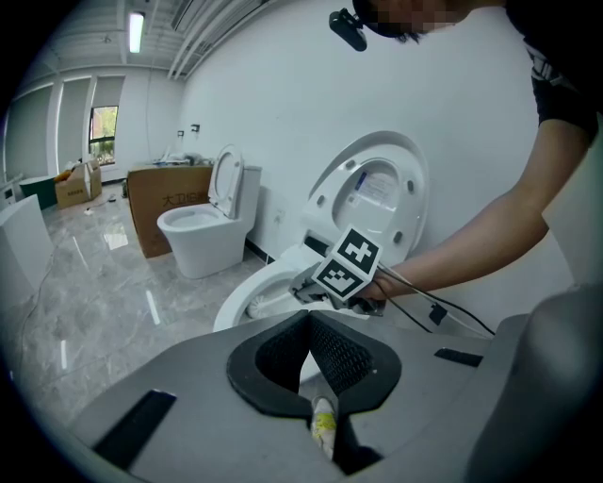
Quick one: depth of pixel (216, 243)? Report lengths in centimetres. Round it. around 80 centimetres
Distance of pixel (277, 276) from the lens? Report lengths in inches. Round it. around 21 inches
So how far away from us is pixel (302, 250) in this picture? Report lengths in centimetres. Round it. around 59 centimetres
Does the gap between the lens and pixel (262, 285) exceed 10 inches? yes
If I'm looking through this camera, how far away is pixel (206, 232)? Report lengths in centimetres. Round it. around 71 centimetres
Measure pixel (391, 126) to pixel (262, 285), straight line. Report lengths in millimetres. around 823 millimetres
